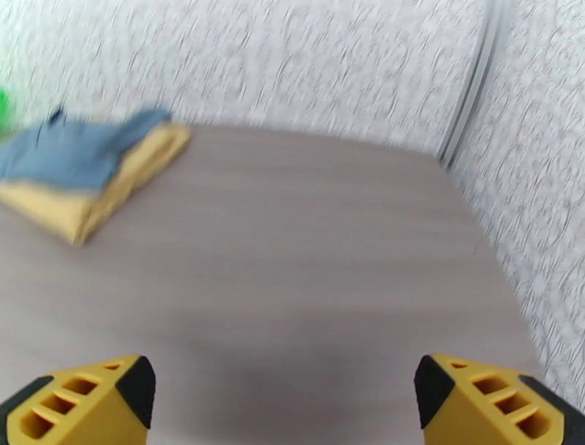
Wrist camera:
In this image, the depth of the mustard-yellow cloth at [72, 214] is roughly 223 millimetres.
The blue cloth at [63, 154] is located 300 millimetres from the end effector's fingertips.
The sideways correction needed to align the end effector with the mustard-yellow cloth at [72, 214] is 200 millimetres left.
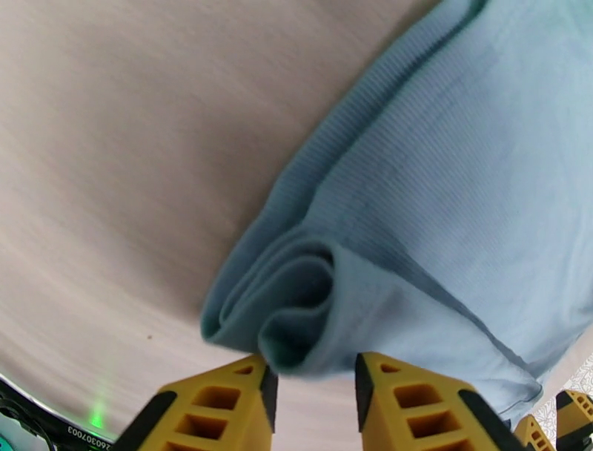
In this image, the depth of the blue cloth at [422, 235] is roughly 99 millimetres.
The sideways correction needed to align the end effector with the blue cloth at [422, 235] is 37 millimetres right.
